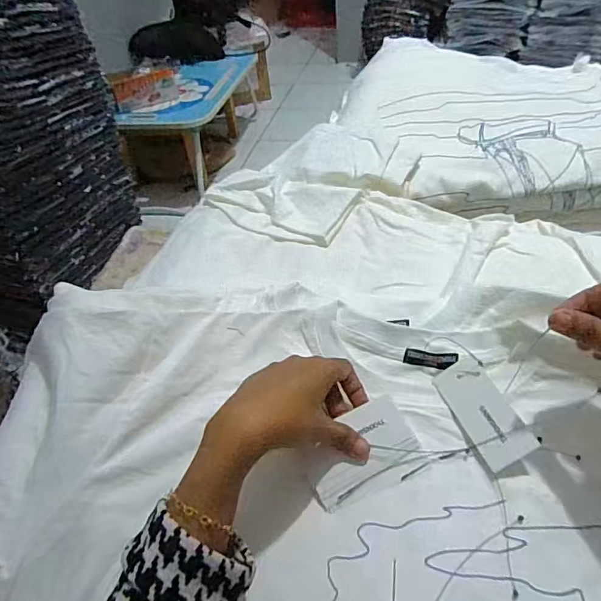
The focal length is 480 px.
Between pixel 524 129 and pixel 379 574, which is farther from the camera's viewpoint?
pixel 524 129

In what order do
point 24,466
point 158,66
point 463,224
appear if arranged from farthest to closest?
point 158,66 → point 463,224 → point 24,466

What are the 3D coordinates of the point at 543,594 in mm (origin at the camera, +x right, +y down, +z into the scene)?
(158, 191, 309)

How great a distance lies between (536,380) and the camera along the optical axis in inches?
15.58

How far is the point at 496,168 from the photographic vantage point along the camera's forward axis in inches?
24.17

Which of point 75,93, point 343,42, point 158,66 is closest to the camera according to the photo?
point 75,93

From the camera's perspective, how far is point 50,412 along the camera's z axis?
1.262 feet

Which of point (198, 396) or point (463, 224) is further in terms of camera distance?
point (463, 224)

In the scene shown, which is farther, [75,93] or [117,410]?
[75,93]

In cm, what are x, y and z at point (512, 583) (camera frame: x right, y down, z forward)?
(13.9, 18.6, 31.2)

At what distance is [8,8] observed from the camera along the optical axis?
0.799m

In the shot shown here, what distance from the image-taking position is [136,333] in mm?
413

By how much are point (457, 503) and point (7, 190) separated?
0.872m

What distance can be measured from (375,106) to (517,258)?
1.100ft

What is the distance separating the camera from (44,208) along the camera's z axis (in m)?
0.891

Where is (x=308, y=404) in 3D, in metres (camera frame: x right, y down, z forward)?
(0.006, 0.074, 0.337)

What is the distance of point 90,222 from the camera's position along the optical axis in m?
0.990

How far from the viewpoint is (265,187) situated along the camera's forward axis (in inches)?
23.41

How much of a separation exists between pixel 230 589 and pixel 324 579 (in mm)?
78

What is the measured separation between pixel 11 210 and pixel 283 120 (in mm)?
1193

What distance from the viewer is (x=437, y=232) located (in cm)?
53.1

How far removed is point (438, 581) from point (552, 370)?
0.190 meters

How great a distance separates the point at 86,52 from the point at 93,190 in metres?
0.267
